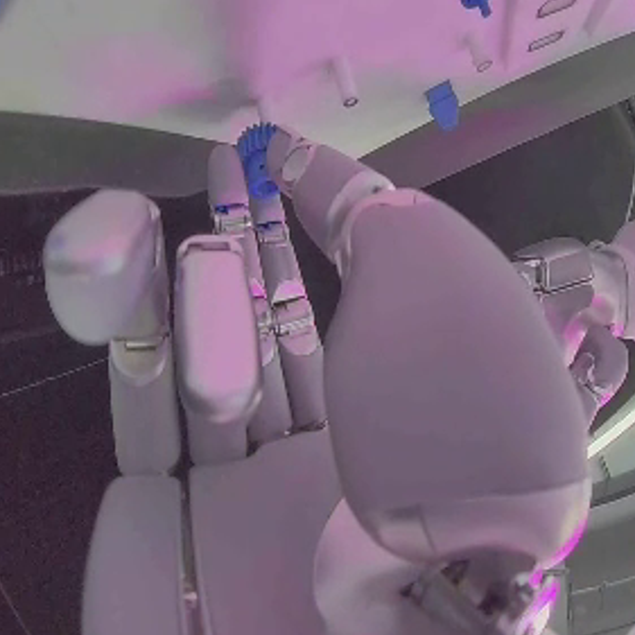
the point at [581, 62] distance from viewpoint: 16 cm
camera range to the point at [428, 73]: 15 cm
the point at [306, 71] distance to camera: 12 cm
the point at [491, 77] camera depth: 17 cm
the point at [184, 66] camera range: 9 cm
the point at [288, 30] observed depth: 9 cm
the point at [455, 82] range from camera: 17 cm
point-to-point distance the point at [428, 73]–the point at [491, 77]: 7 cm
